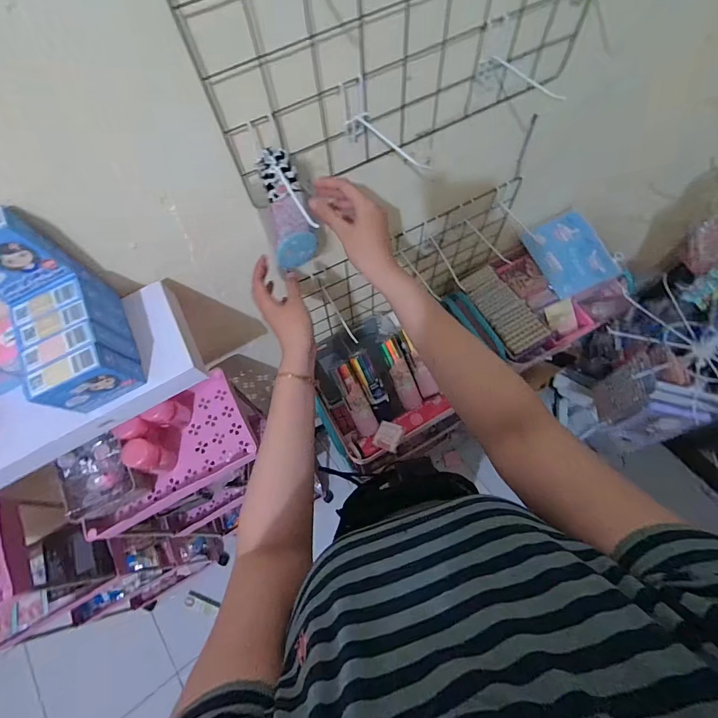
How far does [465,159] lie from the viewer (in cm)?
66.1

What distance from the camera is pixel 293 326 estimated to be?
0.50 meters

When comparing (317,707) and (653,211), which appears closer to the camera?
(317,707)

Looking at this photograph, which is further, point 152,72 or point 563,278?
point 563,278

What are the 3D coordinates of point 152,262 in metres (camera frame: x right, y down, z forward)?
(-0.283, -0.132, 0.536)

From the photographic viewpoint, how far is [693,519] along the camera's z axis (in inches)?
54.18

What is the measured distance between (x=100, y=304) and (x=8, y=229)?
114 millimetres

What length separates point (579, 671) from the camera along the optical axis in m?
0.20

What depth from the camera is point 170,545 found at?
1.10 meters

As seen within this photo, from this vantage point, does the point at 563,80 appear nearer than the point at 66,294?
No

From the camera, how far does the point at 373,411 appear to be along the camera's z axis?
86.8cm

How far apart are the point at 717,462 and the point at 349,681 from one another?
1708mm

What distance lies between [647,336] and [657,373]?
0.11 metres

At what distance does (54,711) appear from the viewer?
47.64 inches

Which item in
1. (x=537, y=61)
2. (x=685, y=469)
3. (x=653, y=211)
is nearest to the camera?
(x=537, y=61)

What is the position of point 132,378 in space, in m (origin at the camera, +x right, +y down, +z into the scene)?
(-0.273, 0.024, 0.470)

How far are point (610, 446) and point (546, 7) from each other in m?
1.40

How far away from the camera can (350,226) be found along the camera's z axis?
0.45 meters

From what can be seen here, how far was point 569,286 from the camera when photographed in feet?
3.06

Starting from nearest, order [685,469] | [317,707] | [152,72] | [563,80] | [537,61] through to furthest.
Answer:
1. [317,707]
2. [152,72]
3. [537,61]
4. [563,80]
5. [685,469]

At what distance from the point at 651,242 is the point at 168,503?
120.8 centimetres

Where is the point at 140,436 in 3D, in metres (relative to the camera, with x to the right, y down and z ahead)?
(-0.360, 0.128, 0.643)

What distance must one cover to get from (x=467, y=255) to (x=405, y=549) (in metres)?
0.79
